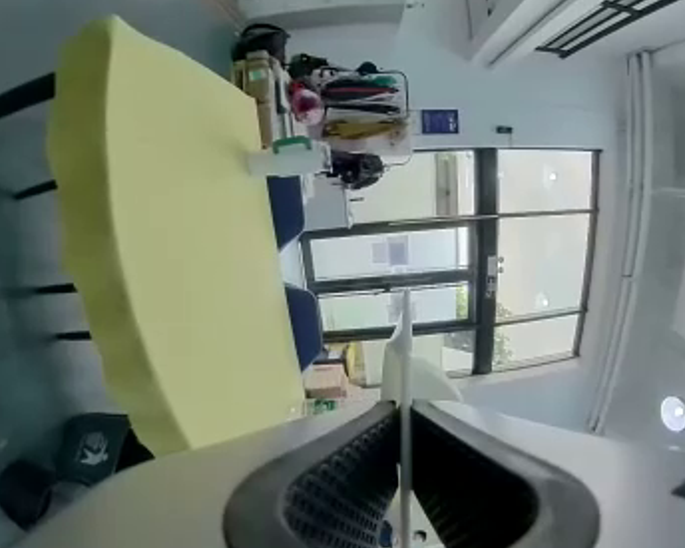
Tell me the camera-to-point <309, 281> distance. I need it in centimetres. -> About 416 cm.
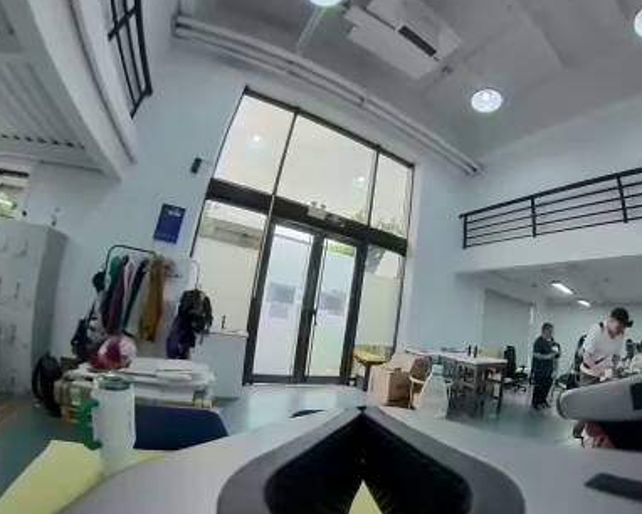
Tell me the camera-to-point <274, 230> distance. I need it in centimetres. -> About 374 cm.
